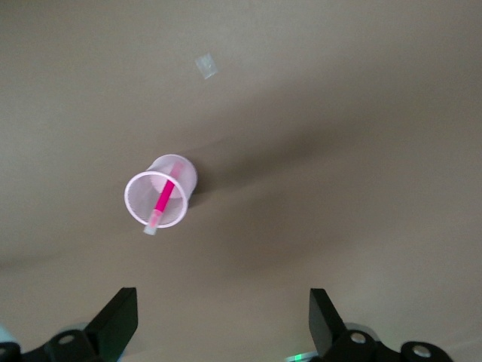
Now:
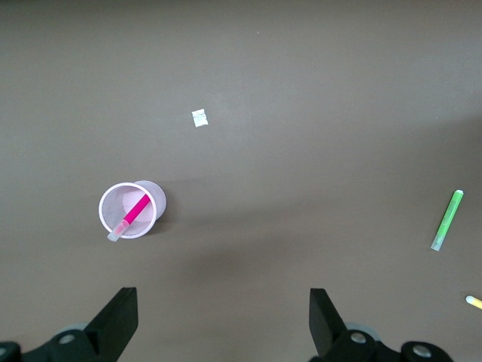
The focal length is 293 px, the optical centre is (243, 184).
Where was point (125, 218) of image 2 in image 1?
[156, 207]
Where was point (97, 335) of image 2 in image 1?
on the gripper
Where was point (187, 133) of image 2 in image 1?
[197, 89]
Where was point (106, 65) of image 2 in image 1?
[78, 29]
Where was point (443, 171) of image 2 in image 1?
out of view
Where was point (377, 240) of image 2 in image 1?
[455, 164]
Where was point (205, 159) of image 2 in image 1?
[226, 115]
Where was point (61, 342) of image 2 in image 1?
on the gripper
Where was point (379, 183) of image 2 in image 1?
[455, 92]
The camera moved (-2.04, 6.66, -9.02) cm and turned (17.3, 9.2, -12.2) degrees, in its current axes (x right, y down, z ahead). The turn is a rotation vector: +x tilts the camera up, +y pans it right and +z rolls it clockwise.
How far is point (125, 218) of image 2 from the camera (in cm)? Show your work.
Same point in image 1: (156, 207)
Lens distortion: small
Without the rotation = (156, 207) rotated by (-17.3, -9.2, 12.2) degrees = (80, 278)
Shift in y = 278 - 218 = 60 px
Pixels from centre = 278 - 184 = 94 px
Depth = (focal length * move down - pixels from centre * move ahead) / shift = (293 * 6.66 - 94 * (-9.02)) / 60 = (1951.38 - (-847.88)) / 60 = 2799.26 / 60 = 46.7 cm
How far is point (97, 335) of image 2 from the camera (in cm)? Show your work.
Same point in image 1: it moves with the camera, so can't triangulate
Depth by eye ~ 11.3 cm
